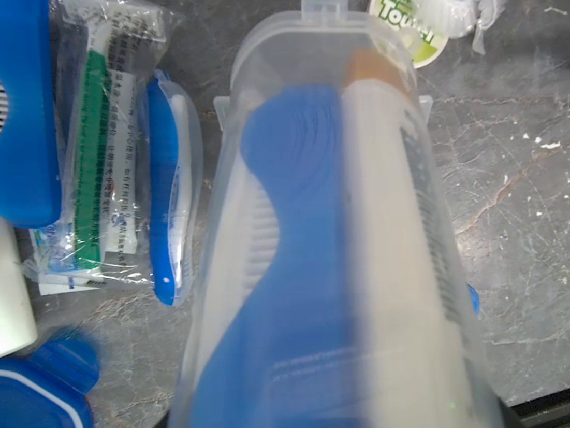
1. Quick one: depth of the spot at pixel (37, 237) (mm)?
That's 179 mm.
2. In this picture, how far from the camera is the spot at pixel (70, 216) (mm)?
I'd say 173 mm.
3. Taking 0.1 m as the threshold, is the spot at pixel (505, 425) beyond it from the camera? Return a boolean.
False
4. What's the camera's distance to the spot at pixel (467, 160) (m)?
Close to 0.195 m.
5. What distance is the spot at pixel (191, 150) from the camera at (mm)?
179 mm.
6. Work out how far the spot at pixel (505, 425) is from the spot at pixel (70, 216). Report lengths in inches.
Best guess: 7.1 in.
